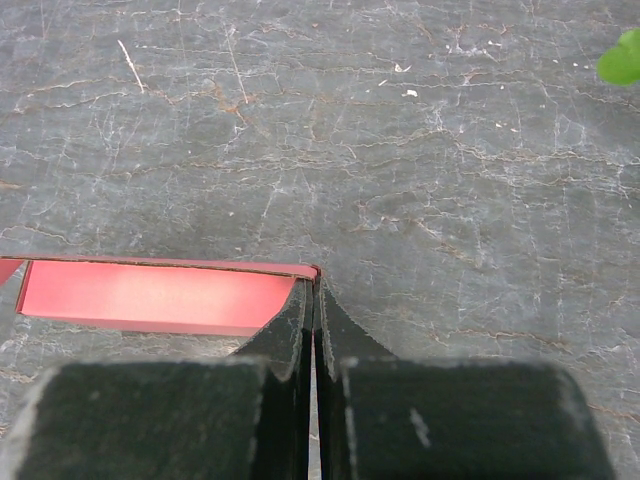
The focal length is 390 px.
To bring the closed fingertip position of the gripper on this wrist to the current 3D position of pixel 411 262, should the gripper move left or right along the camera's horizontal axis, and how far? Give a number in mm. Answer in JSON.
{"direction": "right", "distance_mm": 59}

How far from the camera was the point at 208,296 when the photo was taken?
0.513 ft

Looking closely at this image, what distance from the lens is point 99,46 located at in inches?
13.24

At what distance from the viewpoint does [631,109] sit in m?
0.259

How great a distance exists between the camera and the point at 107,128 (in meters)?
0.302

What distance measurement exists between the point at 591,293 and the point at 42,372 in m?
0.330

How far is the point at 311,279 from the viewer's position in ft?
0.480

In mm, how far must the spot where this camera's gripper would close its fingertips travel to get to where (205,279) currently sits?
44

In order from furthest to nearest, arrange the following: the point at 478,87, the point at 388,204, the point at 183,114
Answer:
the point at 183,114
the point at 478,87
the point at 388,204

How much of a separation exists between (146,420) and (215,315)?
0.420 ft

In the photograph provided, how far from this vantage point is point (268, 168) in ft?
0.895

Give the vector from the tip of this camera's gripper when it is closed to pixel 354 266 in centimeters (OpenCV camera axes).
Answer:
(2.4, -0.2, 9.1)

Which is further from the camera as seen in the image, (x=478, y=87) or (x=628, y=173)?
(x=478, y=87)

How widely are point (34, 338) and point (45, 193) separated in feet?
0.352

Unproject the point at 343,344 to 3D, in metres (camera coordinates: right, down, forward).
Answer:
(0.006, 0.023, 0.086)

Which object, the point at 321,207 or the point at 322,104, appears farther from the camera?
the point at 322,104

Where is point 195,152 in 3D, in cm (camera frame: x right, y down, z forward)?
(-9.0, -6.4, 28.5)

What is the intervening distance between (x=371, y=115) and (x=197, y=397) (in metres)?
0.272

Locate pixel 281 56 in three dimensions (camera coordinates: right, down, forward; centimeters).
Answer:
(-2.9, -14.6, 30.9)

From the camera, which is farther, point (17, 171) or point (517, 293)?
point (17, 171)

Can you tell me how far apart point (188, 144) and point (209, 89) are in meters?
0.051

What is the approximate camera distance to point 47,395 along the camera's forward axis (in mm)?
32

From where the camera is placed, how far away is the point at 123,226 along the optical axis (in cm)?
26.9

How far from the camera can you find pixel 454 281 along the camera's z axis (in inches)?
9.09

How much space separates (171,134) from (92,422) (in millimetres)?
293

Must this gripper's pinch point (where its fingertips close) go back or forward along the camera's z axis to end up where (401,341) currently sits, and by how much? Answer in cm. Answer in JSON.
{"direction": "forward", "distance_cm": 7.3}

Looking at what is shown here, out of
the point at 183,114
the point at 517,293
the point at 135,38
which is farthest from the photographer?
the point at 135,38
